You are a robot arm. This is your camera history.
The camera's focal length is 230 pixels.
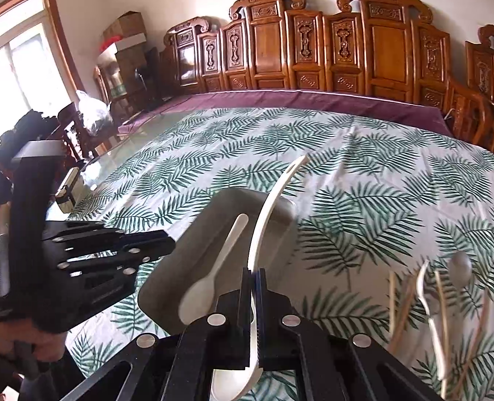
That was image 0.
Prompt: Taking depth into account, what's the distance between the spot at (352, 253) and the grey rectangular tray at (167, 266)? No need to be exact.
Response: ~237 mm

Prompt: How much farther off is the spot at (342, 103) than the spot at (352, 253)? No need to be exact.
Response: ~653 mm

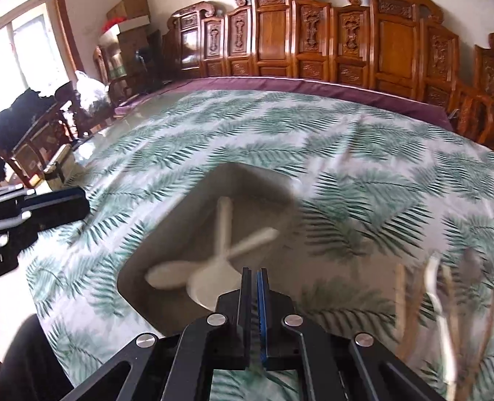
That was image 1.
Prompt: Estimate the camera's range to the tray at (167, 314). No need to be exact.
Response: ~205 mm

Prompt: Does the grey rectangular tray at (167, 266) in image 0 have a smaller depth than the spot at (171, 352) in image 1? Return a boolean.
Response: False

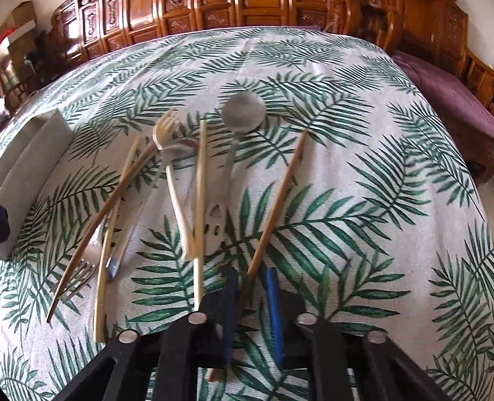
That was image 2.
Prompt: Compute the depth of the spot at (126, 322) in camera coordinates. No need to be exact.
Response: ~114 mm

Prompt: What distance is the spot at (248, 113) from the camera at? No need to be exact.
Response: ~204 mm

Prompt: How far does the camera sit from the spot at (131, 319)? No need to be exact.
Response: ~115 mm

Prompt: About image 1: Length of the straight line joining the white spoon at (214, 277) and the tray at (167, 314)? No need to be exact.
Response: ~67 mm

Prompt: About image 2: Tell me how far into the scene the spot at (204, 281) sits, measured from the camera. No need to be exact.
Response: ~128 mm

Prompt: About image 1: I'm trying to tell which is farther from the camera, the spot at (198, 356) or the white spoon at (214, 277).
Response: The white spoon at (214, 277)

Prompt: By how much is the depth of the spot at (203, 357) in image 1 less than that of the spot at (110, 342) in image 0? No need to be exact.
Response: 170 mm

